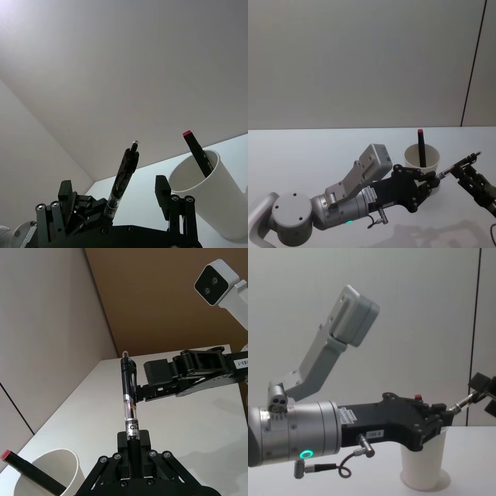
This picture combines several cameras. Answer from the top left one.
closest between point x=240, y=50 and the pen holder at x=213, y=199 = The pen holder at x=213, y=199
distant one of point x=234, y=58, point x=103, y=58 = Point x=103, y=58
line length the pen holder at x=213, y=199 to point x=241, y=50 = 29.7 cm
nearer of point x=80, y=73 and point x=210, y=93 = Point x=210, y=93
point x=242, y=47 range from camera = 40.6 cm
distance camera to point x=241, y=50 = 41.0 cm
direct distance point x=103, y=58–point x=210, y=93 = 30.0 cm
